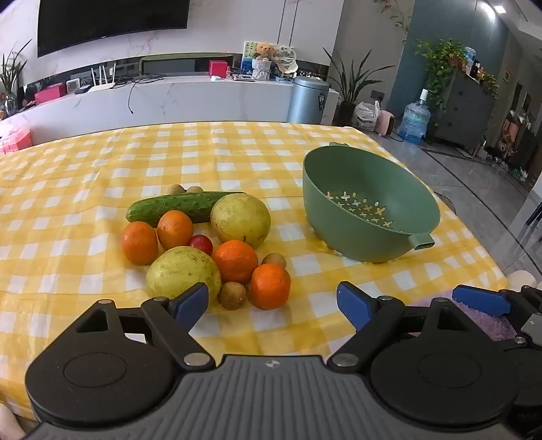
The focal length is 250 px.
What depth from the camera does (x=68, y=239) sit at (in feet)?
0.810

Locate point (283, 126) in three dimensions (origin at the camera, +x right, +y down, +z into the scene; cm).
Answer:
(2.7, -25.5, 60.7)

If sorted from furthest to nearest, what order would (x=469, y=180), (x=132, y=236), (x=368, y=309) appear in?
(x=469, y=180) > (x=132, y=236) > (x=368, y=309)

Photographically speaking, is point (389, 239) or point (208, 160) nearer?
point (389, 239)

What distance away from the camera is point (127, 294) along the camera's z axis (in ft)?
0.704

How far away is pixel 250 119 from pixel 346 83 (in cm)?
87.8

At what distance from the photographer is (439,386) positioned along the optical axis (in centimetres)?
4.2

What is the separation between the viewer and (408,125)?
2.024 m

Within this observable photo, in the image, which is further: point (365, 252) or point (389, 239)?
point (365, 252)

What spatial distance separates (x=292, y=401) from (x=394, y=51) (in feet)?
8.666

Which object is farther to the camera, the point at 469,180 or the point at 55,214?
the point at 469,180

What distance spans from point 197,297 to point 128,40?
1966 mm

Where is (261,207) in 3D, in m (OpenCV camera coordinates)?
(-0.011, -0.021, 0.268)

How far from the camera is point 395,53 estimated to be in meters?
1.755

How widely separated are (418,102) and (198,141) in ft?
7.768

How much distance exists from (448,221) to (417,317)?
0.438m

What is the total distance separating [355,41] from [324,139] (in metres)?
1.819

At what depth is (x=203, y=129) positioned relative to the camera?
528 millimetres

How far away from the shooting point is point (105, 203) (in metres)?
0.299

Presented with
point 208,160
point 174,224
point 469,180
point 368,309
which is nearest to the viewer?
point 368,309

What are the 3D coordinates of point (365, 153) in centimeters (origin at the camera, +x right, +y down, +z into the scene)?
(14.5, -11.5, 36.4)

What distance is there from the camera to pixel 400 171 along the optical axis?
346mm

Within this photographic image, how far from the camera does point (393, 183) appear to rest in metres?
0.360
